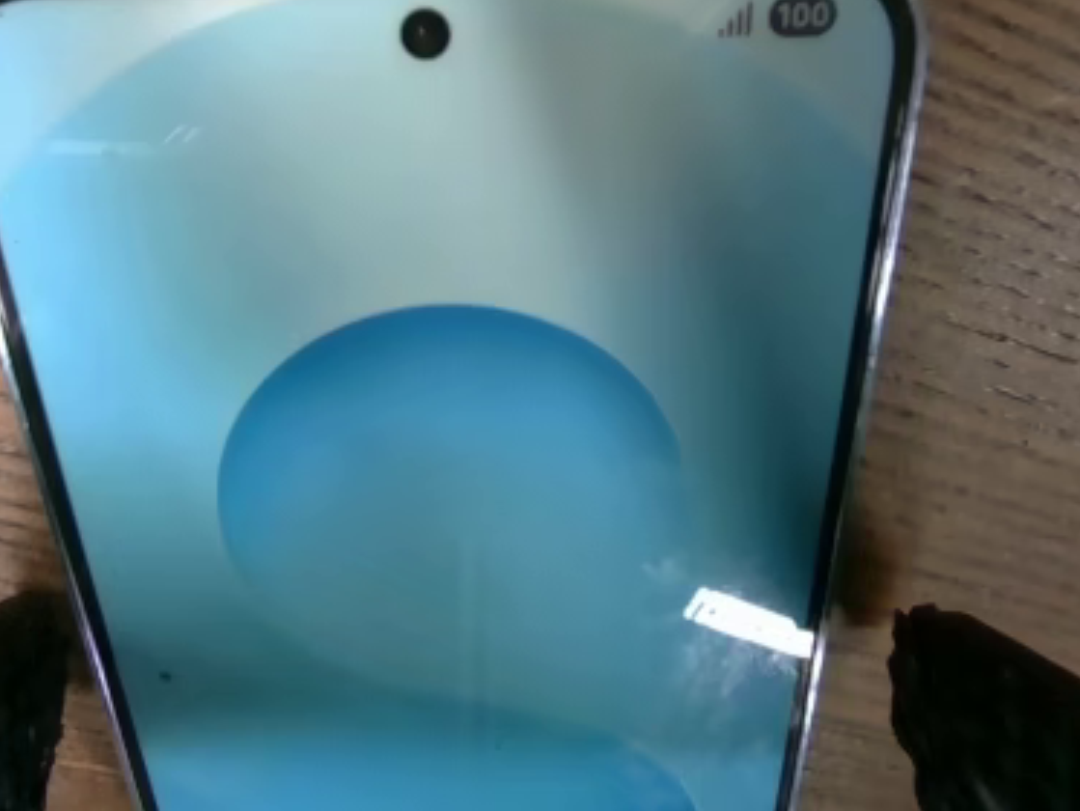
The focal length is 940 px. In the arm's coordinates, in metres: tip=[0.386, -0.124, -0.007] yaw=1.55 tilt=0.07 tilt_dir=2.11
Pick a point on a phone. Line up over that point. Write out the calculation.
Phone: pixel (435, 464)
Where the gripper would land: (488, 654)
Gap right in the image ≈ -0.005 m
Gap up in the image ≈ 0.025 m
Image right, in the arm's axes = (cos(yaw), sin(yaw)) = (cos(1.55), sin(1.55)) = (0.021, 1.000)
Image up, in the arm's axes = (-sin(yaw), cos(yaw)) = (-1.000, 0.021)
Move = gap right × image right + gap up × image up = -0.005 × (0.021, 1.000) + 0.025 × (-1.000, 0.021) = (-0.025, -0.004) m
New position = tip + move = (0.386, -0.124) + (-0.025, -0.004) = (0.361, -0.128) m
Length of the move = √((-0.025)² + (-0.004)²) = 0.025 m
Lined up before the move (within 0.02 m)? 0.025 ≥ 0.02, so no
